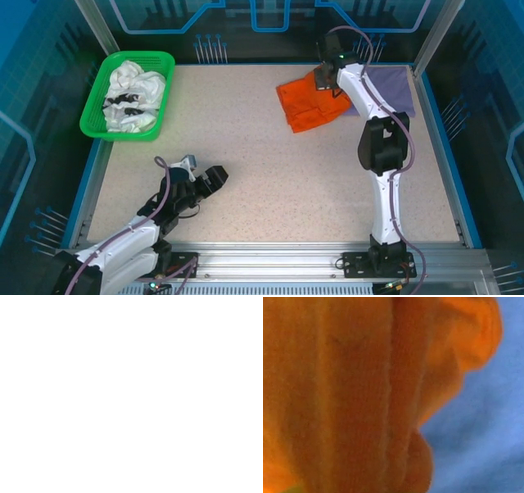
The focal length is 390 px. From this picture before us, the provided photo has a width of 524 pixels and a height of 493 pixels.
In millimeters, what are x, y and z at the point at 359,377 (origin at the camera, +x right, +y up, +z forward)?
(-6, 3, 73)

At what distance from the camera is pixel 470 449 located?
21.9 centimetres

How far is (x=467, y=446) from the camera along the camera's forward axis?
0.717 feet

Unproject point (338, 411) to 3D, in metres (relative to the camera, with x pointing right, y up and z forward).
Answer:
(-0.010, -0.003, 0.073)

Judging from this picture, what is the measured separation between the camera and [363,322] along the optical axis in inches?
2.85

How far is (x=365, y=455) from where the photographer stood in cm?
7.2

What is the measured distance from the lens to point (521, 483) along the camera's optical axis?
0.225 metres

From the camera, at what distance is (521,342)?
8.93 inches

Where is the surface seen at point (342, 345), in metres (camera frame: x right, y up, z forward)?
(-0.010, 0.010, 0.073)

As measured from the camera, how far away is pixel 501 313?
0.734 feet

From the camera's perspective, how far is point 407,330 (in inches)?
3.42

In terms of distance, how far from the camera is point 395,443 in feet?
0.272
